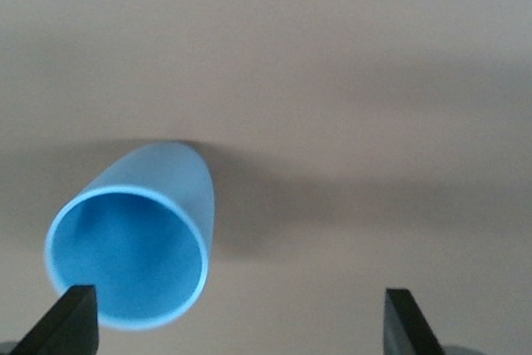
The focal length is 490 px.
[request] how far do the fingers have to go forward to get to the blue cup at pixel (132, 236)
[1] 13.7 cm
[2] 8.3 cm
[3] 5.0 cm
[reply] 1
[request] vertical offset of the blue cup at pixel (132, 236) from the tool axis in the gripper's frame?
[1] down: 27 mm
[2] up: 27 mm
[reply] 1
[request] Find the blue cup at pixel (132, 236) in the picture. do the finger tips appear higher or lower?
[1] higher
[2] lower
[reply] 2
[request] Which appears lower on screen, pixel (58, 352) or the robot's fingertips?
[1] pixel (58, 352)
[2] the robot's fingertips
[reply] 1
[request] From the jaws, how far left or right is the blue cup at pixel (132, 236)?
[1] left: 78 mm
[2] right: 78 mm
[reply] 1
